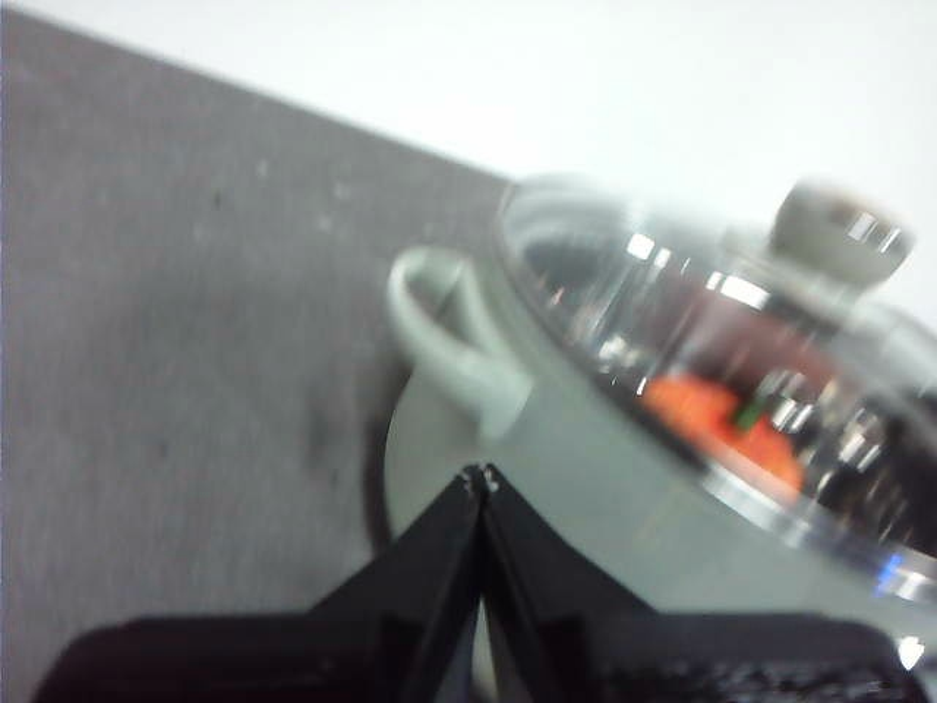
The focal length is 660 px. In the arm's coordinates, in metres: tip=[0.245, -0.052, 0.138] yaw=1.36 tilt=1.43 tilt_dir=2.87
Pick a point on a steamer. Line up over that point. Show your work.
Steamer: at (587, 484)
Spot straight below the gripper: below the image
Gap right in the image: about 0.046 m
Gap up in the image: about 0.050 m
Image right, in the arm's axes = (cos(yaw), sin(yaw)) = (cos(1.36), sin(1.36)) = (0.209, 0.978)
Image up, in the arm's axes = (-sin(yaw), cos(yaw)) = (-0.978, 0.209)
Move = gap right * image right + gap up * image up = 0.046 * (0.209, 0.978) + 0.050 * (-0.978, 0.209) = (-0.039, 0.055) m
New position = tip + move = (0.245, -0.052) + (-0.039, 0.055) = (0.206, 0.003) m
Distance to move = sqrt((-0.039)^2 + 0.055^2) = 0.067 m
Already lined up (within 0.02 m)? 0.067 >= 0.02, so no
